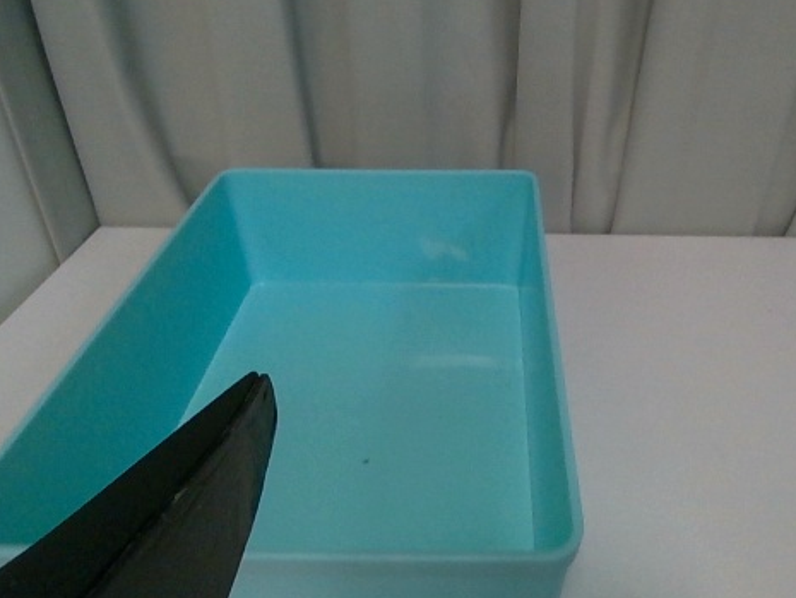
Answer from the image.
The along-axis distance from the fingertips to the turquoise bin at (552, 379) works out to 17 centimetres.
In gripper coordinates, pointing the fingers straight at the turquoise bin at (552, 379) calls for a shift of 3 centimetres right and 16 centimetres down.
